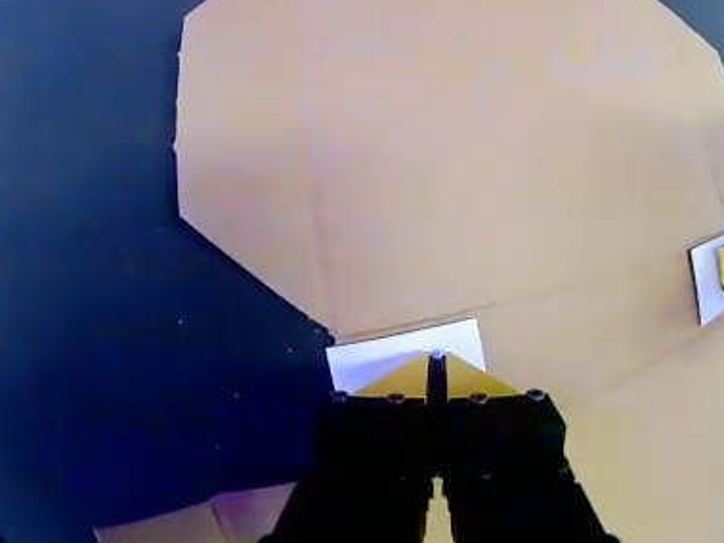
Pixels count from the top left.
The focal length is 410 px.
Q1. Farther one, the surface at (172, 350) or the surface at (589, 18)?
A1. the surface at (589, 18)

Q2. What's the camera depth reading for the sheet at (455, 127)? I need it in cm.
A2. 11.4 cm

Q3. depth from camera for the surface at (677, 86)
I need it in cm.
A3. 12.9 cm

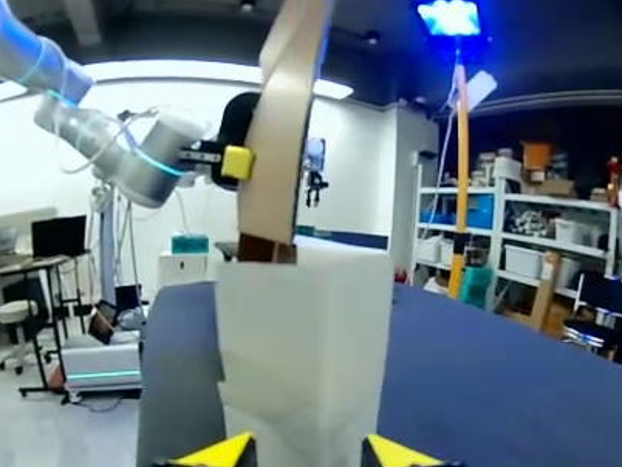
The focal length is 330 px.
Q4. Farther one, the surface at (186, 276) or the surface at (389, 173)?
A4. the surface at (389, 173)

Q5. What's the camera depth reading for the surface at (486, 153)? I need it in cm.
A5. 312.2 cm

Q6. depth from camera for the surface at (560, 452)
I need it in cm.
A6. 16.2 cm

